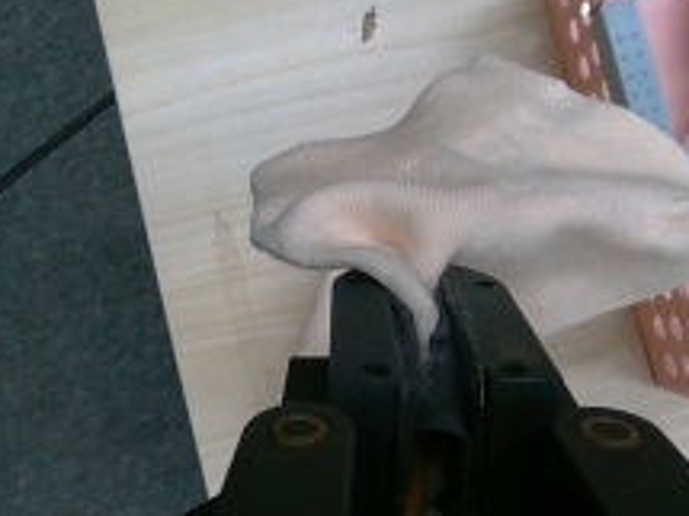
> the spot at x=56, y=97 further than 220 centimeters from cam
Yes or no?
no
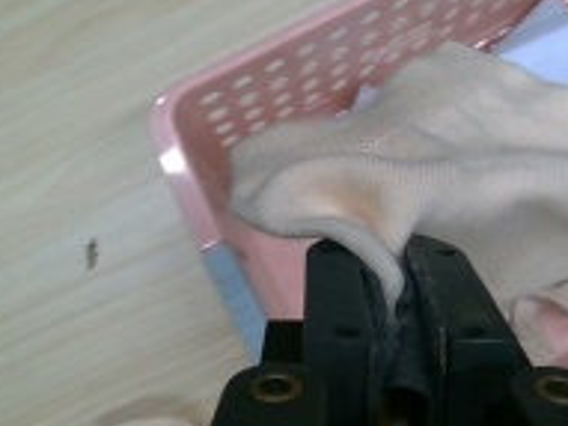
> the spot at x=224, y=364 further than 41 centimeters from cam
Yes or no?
no
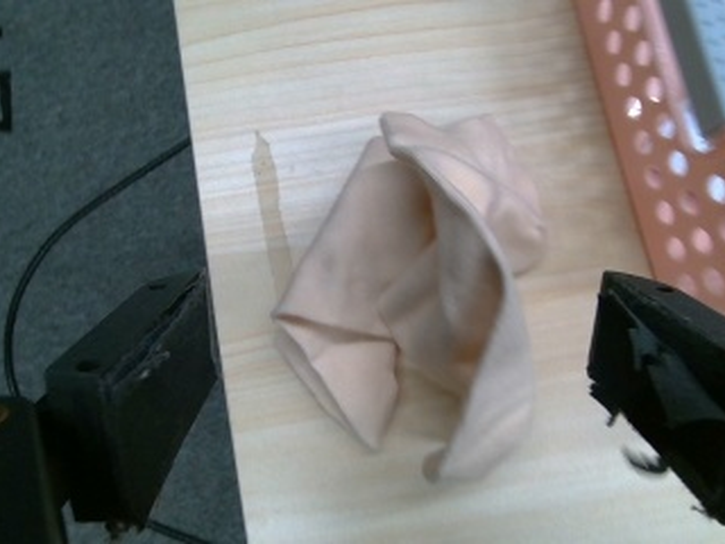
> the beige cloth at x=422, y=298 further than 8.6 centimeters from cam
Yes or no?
yes
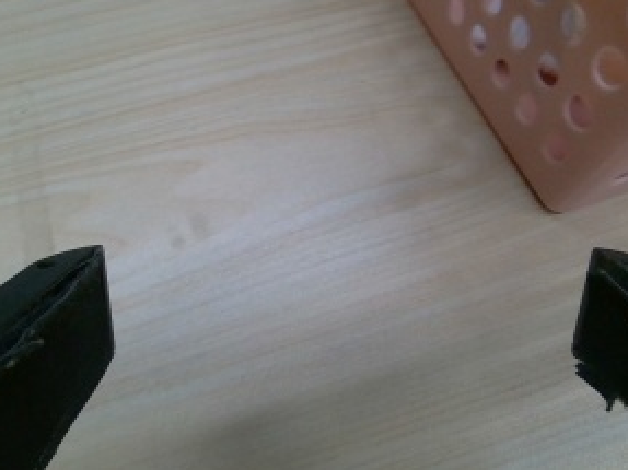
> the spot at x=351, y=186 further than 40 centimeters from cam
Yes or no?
no
